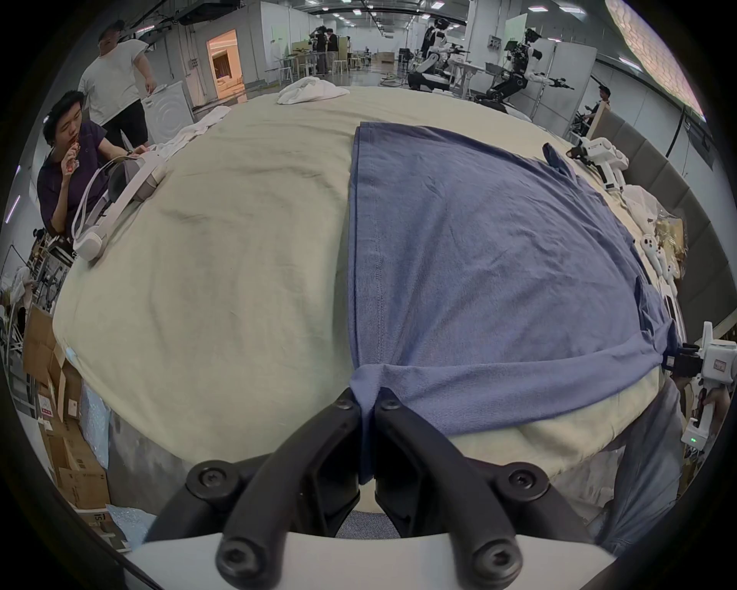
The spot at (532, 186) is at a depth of 27.4 centimeters.
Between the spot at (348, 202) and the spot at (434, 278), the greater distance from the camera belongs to the spot at (348, 202).
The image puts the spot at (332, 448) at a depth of 6.3 centimeters.
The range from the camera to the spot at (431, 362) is 14.1 centimeters.
